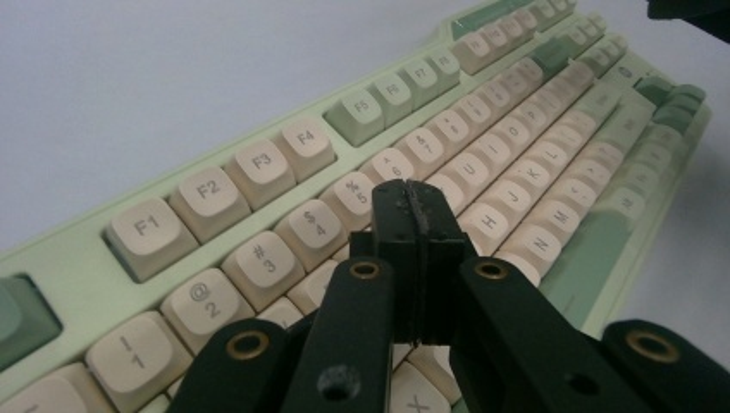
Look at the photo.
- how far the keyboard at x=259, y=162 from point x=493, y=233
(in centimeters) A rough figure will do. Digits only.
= 8
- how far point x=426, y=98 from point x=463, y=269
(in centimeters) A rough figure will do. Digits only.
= 11
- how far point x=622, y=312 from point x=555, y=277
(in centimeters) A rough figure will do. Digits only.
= 6
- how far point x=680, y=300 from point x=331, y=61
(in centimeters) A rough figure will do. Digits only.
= 22
